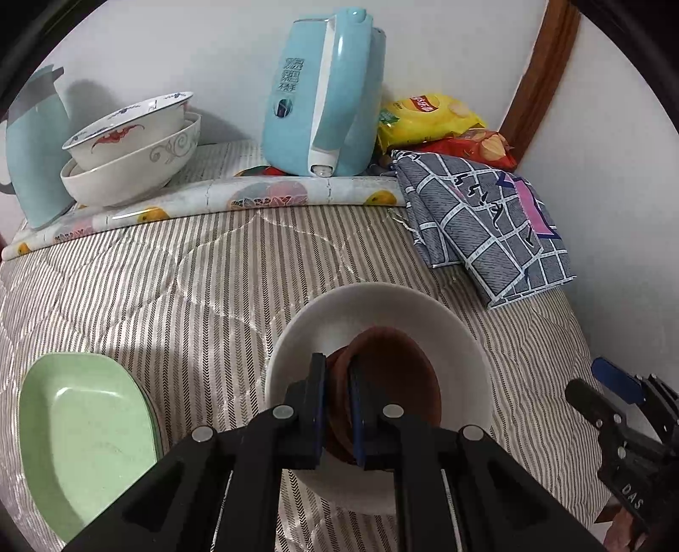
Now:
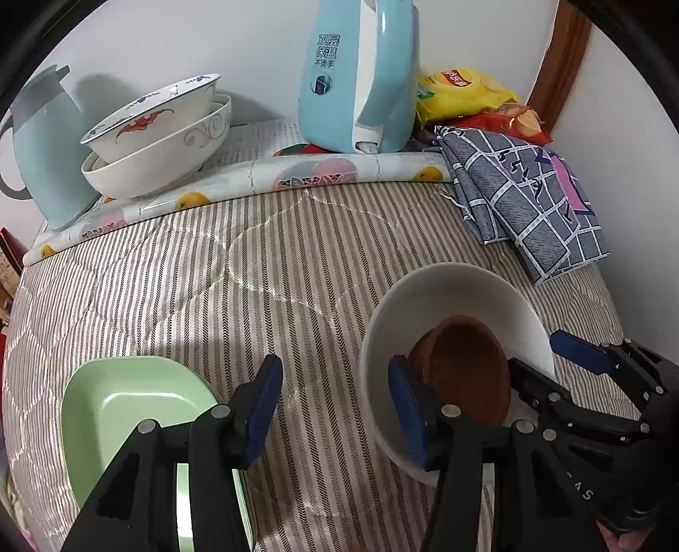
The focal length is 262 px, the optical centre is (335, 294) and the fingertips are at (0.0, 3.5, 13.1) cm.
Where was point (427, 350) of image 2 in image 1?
[345, 360]
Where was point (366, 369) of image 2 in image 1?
[273, 379]
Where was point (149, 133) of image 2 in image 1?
[121, 147]
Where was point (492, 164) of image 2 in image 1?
[444, 187]
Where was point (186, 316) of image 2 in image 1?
[135, 324]
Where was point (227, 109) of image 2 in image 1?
[195, 128]
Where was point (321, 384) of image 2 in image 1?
[248, 397]
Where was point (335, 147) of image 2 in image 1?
[292, 170]
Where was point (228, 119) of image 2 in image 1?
[194, 138]
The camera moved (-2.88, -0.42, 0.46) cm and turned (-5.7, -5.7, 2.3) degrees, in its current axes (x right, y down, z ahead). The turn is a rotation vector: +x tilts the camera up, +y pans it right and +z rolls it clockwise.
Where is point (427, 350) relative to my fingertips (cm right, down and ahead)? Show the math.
Match in image 1: (345, 360)
Lens distortion: too large to triangulate
Depth: about 11.7 cm
Right of the camera: about 4.4 cm
Down from the camera: about 2.6 cm
From the fingertips = (right, down, depth) - fingertips = (4.4, 2.6, 11.7) - (0.0, 3.5, 13.1) = (4.4, -0.9, -1.4) cm
Is that point where the fingertips would close? maybe
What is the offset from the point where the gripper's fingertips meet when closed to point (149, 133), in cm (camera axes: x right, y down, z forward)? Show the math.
Match in image 1: (121, 147)
Lens distortion: too large to triangulate
Depth: about 15.8 cm
Right of the camera: about -17.0 cm
Down from the camera: about -14.7 cm
From the fingertips = (right, down, depth) - fingertips = (-17.0, -14.7, 15.8) - (0.0, 3.5, 13.1) = (-17.0, -18.2, 2.7) cm
Is that point where the fingertips would close? no
